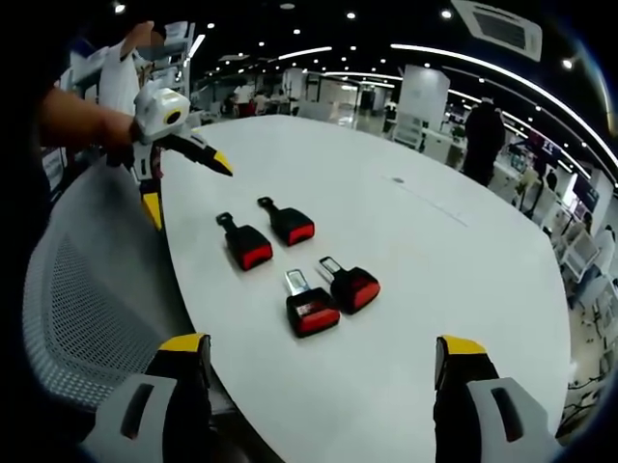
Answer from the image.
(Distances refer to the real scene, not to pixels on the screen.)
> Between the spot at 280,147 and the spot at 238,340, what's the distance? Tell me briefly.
About 735 mm.
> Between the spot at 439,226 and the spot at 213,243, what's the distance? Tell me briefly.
About 474 mm.
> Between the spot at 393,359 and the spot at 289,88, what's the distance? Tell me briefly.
About 6231 mm.
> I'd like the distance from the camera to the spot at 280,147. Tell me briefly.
751 mm, roughly.
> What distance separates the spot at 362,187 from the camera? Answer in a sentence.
That's 517 mm.
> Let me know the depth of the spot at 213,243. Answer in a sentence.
It's roughly 314 mm from the lens.
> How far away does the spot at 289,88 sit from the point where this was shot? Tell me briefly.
4561 mm.
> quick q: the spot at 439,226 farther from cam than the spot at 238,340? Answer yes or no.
Yes
